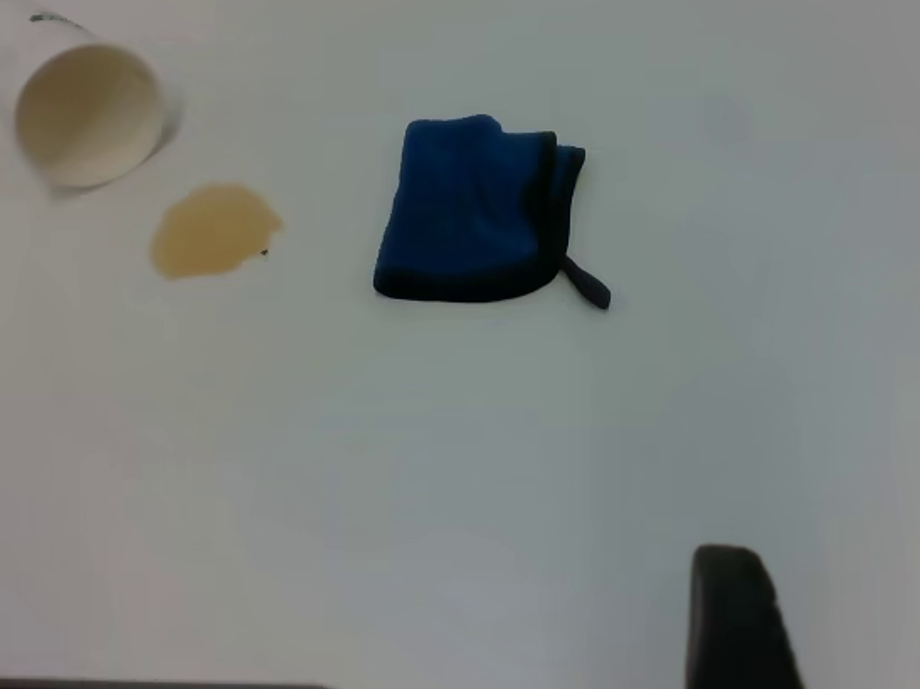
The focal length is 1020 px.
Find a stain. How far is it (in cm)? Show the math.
Pixel: (222, 224)
Edges: (152, 258), (266, 204)
Apparent size = sqrt((266 - 152)**2 + (258 - 204)**2) = 126 px
Physical size ~ 7.1 cm
Depth = focal length * physical size / apparent size = 1020 * 7.1 / 126 = 57.5 cm
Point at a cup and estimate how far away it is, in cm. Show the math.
Pixel: (79, 98)
Edges: (83, 29), (83, 185)
Apparent size = 185 - 29 = 156 px
Physical size ~ 9.2 cm
Depth = focal length * physical size / apparent size = 1020 * 9.2 / 156 = 60.2 cm
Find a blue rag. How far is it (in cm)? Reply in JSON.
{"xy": [476, 232], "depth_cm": 58.0}
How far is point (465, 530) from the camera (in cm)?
49.7
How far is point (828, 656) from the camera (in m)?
0.458
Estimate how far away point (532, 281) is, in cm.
56.9
